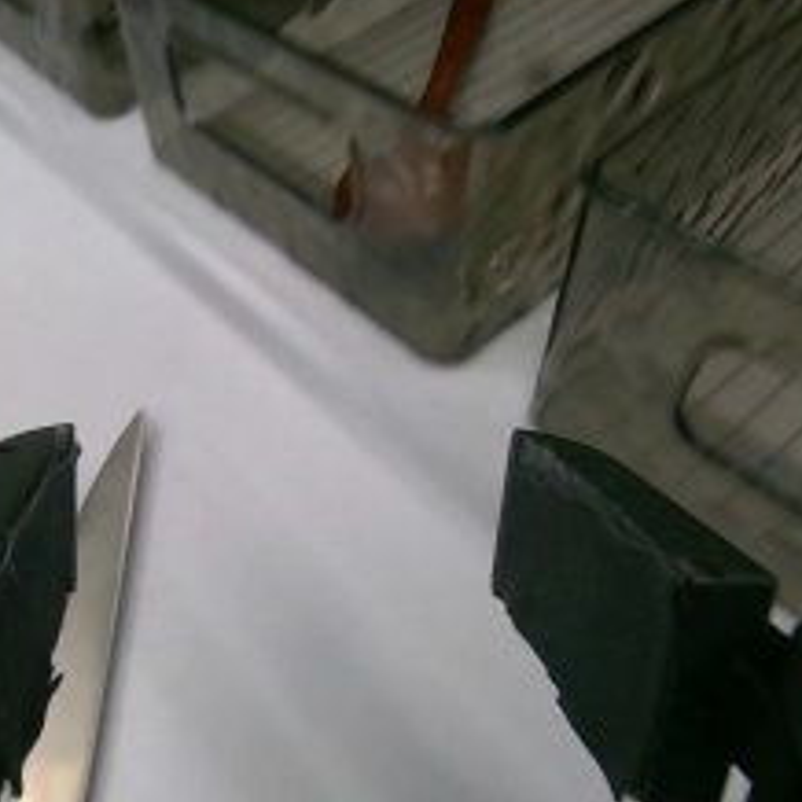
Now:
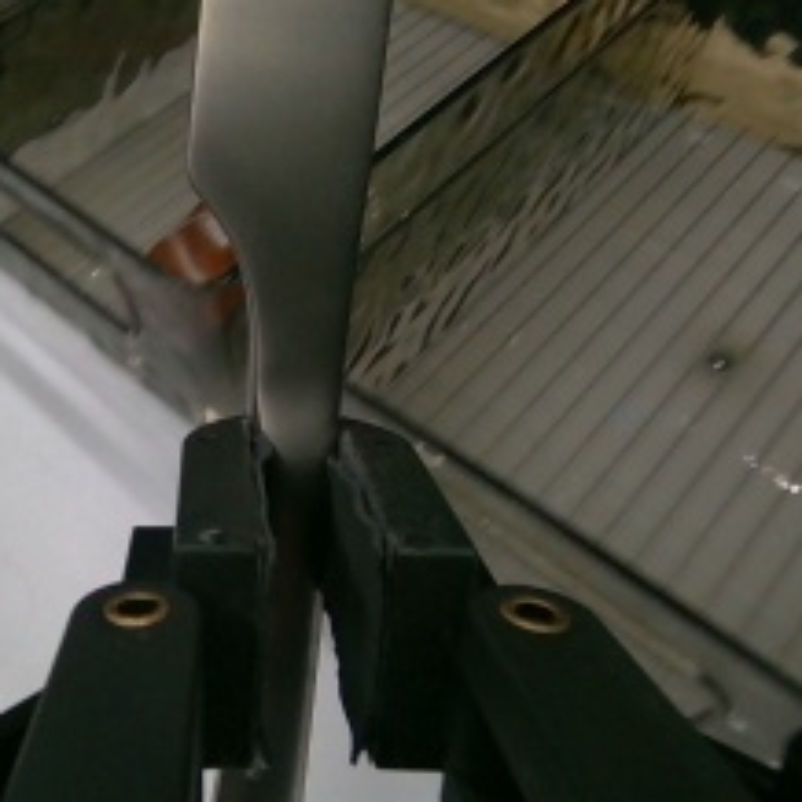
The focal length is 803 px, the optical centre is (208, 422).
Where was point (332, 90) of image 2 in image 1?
moved
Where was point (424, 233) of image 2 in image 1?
[734, 108]
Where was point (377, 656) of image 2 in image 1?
on the gripper
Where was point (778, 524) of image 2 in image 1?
out of view
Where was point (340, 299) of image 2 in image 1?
moved
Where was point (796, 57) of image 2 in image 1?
out of view
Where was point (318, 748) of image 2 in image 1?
hidden
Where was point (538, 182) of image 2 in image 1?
out of view
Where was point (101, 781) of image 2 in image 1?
on the gripper
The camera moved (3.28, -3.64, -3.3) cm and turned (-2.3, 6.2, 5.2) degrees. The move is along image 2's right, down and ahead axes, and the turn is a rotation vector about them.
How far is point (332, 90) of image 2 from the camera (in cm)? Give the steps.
Same point in image 1: it moved, so can't triangulate
Depth ≈ 8.1 cm
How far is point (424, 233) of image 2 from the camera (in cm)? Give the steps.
Same point in image 1: (734, 108)
Lens distortion: small
Without the rotation = (734, 108) rotated by (2.3, -6.2, -5.2) degrees = (595, 50)
Parallax in y = 50 - 233 = -183 px
Pixels from centre = 50 - 422 = -372 px
Depth = (focal length · move down - pixels from centre · move ahead) / parallax = (803 · (-3.64) - (-372) · (-3.3)) / (-183) = (-2922.92 - 1227.6) / (-183) = -4150.52 / (-183) = 22.7 cm
